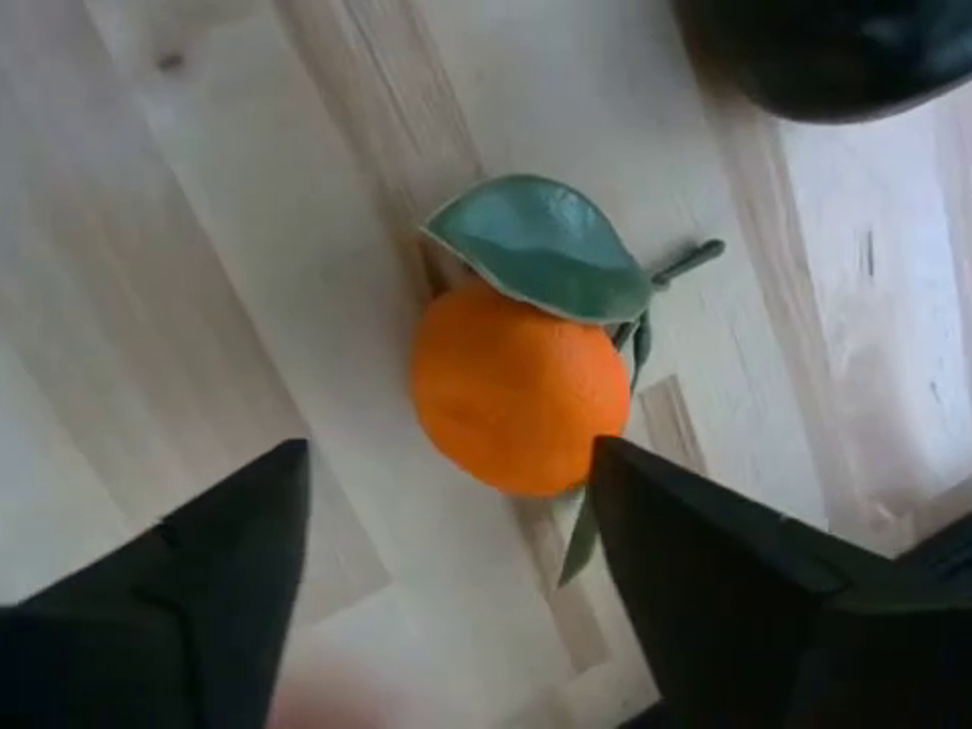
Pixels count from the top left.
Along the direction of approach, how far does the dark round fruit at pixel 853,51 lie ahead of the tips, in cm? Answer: It's 3.4cm.
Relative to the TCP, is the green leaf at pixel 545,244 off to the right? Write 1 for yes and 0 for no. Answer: 1
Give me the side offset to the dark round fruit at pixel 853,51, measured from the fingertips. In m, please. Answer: 0.070m to the right, roughly.
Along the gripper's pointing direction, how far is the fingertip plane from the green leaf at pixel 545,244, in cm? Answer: 2.2cm forward.
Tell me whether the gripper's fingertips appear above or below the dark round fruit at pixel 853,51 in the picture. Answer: The gripper's fingertips appear below the dark round fruit at pixel 853,51 in the picture.
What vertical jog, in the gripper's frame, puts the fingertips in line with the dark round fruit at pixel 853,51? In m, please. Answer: You'd move 0.067m up.
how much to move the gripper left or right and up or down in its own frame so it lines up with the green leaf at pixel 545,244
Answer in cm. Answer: The gripper should go 1.4cm to the right and 3.4cm up.
